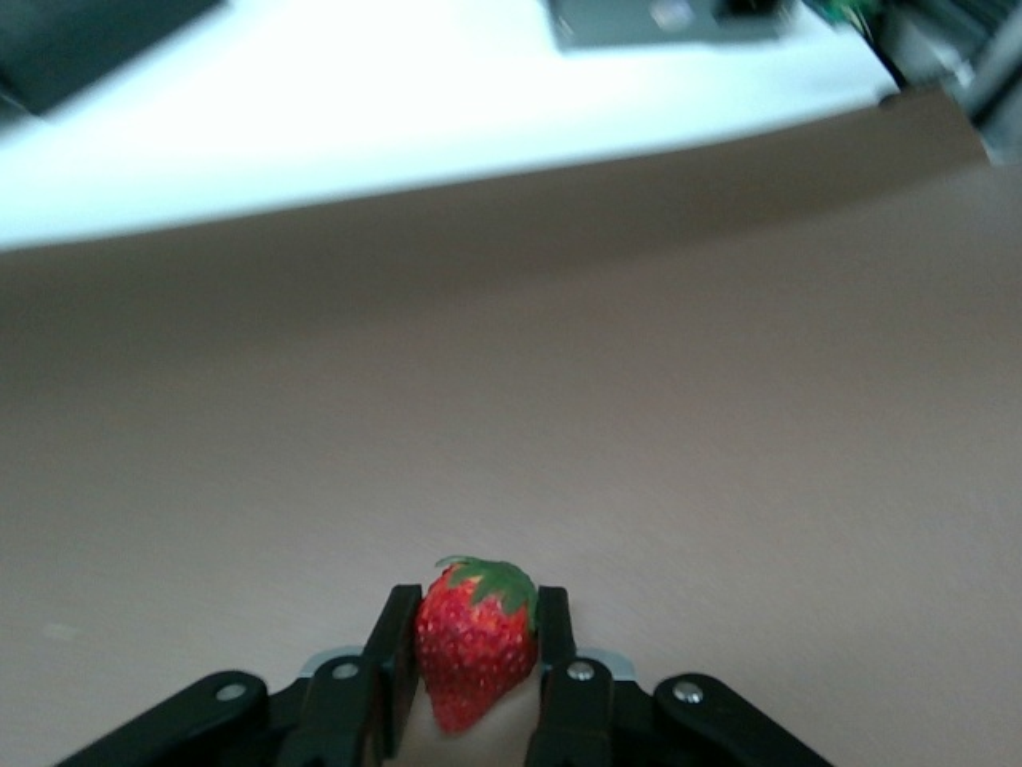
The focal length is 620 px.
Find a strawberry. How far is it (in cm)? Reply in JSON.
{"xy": [475, 644], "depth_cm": 14.0}
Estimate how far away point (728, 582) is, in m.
0.178
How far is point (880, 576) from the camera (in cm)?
18.1
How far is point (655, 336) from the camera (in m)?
0.216
